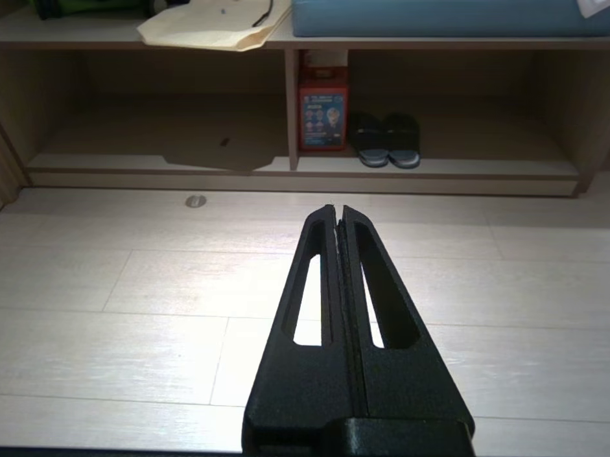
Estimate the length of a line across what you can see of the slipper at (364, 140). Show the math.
Actual size ≈ 10.5 cm
Opposite edges: (349, 140), (385, 140)
Size in pixels = 385 - 349 = 36 px
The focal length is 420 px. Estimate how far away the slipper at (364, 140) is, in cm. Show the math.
Distance = focal length × actual size / size in pixels = 420 × 10.5 / 36 = 122.5 cm
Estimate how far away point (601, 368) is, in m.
0.810
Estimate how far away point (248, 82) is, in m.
1.506
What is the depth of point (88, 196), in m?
1.231
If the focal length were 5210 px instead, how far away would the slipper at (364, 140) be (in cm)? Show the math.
Distance = focal length × actual size / size in pixels = 5210 × 10.5 / 36 = 1519.6 cm
